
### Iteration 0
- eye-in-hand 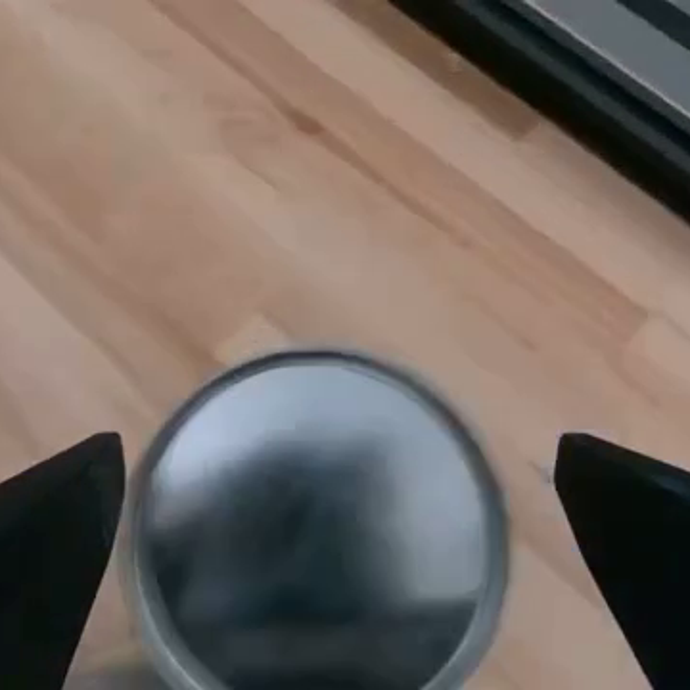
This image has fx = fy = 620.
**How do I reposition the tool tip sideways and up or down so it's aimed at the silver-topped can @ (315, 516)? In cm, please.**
left 0.7; down 1.1


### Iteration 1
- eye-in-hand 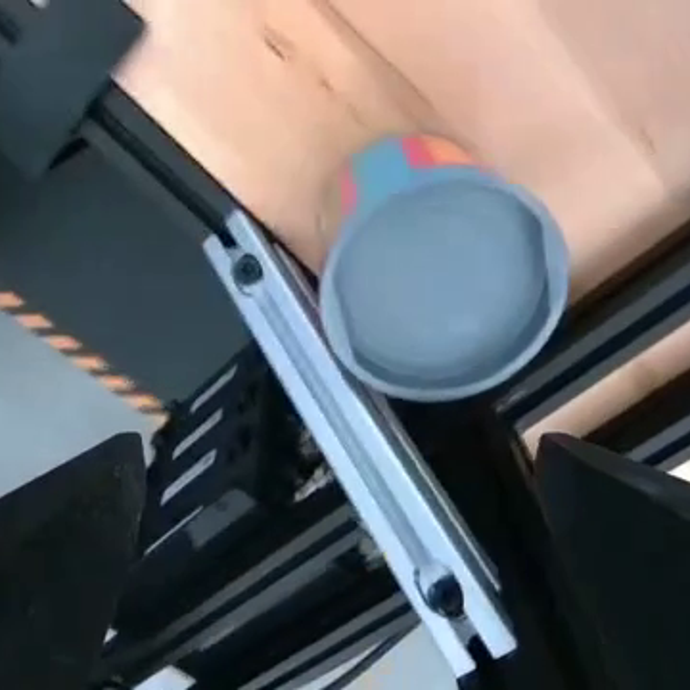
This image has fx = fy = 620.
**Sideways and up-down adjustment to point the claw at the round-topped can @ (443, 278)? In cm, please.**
right 2.9; up 1.6

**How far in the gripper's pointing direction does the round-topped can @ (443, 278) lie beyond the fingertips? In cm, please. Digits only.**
6.3


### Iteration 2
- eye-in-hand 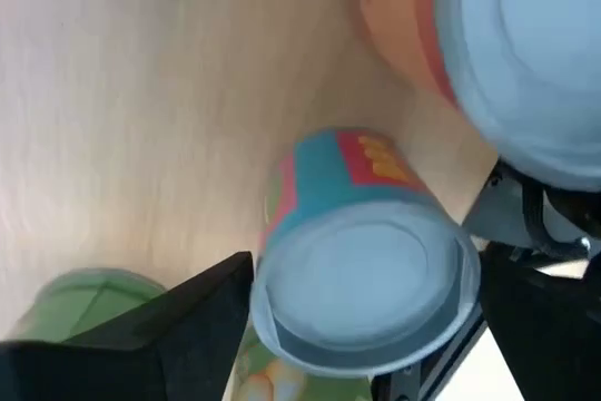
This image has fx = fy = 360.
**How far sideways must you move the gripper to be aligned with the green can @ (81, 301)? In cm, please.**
left 10.8

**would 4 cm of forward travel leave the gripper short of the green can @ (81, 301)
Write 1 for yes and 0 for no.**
0

